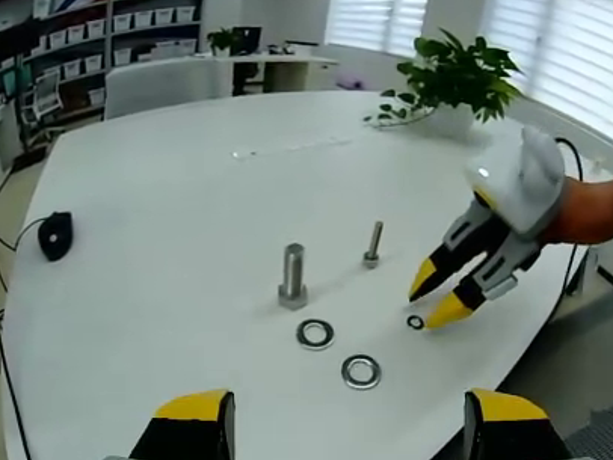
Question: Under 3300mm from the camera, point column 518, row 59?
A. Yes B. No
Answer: A

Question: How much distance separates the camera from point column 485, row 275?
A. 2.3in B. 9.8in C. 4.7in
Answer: B

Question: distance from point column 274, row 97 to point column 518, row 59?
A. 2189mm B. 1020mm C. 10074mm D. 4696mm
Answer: A

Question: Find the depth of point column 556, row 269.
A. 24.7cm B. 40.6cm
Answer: B

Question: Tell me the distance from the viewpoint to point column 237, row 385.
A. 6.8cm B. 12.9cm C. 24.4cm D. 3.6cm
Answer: C

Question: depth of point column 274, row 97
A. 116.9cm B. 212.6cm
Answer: A

